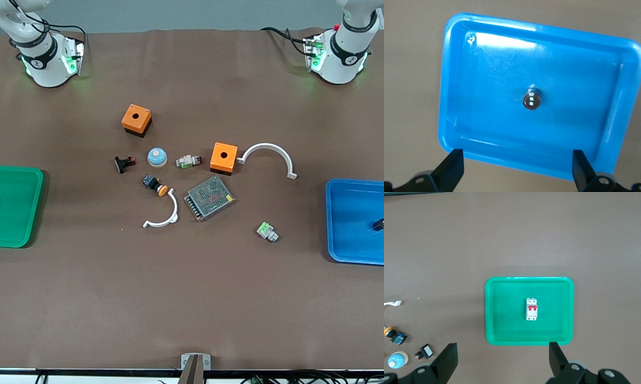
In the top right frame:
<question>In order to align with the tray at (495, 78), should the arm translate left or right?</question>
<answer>left</answer>
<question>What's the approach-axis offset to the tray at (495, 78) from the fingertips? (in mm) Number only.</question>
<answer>189</answer>
